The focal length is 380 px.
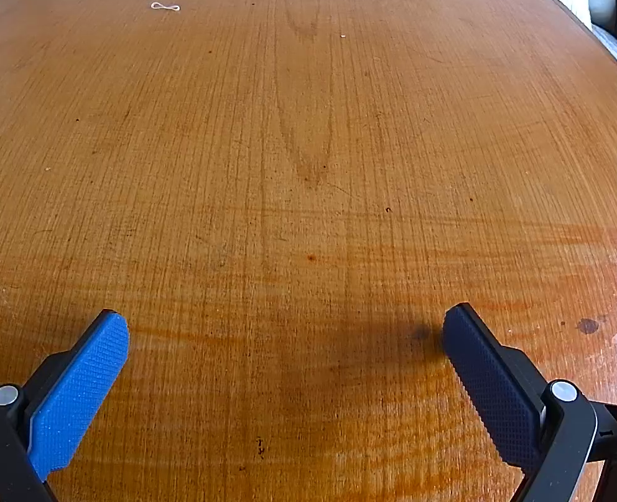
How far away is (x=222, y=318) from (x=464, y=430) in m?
0.082

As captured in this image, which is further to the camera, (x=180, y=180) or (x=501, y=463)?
(x=180, y=180)

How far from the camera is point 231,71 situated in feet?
0.575

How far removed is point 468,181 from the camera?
0.145 meters

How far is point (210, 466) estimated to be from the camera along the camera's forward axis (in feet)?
0.303

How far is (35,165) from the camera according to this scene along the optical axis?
142 mm

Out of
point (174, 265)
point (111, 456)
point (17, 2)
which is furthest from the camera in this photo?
point (17, 2)

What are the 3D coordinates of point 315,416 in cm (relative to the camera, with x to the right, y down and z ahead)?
(0.2, 4.7, 10.2)

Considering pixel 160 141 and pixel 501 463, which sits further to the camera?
pixel 160 141

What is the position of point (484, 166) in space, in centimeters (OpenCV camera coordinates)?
(7.6, -3.4, 15.0)

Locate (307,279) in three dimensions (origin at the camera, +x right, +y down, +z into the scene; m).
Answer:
(0.000, 0.009, 0.122)

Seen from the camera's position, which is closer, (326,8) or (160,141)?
(160,141)

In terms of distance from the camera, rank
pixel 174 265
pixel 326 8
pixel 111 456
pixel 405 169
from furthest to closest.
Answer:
1. pixel 326 8
2. pixel 405 169
3. pixel 174 265
4. pixel 111 456

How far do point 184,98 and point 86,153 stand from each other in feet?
0.176

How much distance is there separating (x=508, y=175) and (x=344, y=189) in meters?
0.075

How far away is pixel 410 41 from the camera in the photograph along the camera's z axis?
7.81 inches

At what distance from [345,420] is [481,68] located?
0.198m

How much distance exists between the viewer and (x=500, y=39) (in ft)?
0.694

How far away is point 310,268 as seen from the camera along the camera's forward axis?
124mm

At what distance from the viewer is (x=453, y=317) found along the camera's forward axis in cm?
10.6

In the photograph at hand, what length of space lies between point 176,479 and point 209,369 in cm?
3.5

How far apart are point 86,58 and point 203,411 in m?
0.214

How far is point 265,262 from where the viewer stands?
4.91 inches
